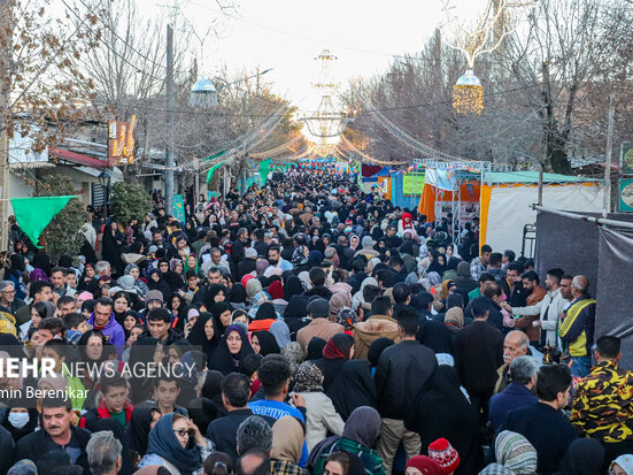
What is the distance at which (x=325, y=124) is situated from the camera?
48.5 metres

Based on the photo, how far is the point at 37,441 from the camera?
16.0 feet

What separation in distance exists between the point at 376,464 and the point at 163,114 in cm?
2495

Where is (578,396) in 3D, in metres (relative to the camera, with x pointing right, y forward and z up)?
(1.91, 6.07, -1.16)

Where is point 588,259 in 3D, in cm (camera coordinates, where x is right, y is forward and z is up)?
(360, 1100, -29)

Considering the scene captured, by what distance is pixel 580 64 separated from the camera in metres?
21.3

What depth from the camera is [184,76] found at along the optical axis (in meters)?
34.2

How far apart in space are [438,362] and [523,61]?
17531 millimetres

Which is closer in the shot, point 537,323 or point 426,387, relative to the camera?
point 426,387

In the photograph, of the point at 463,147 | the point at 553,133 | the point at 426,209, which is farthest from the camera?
the point at 463,147

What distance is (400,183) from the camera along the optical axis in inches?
1428

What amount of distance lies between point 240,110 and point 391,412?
4627 cm

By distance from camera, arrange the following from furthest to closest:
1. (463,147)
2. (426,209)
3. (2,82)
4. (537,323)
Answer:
(463,147) > (426,209) > (2,82) > (537,323)

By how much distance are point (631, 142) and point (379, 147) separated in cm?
3981

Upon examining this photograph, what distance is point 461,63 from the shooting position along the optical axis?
132ft

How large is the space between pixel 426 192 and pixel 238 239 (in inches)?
404

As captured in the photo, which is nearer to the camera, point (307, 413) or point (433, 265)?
point (307, 413)

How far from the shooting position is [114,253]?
16391mm

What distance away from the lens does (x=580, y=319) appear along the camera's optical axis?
8.62m

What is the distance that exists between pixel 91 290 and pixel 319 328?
4.47 m

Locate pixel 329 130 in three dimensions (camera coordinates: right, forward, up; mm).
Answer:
(741, 48612, 6280)

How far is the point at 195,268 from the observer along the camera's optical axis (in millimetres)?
13696

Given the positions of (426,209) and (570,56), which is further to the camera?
(426,209)
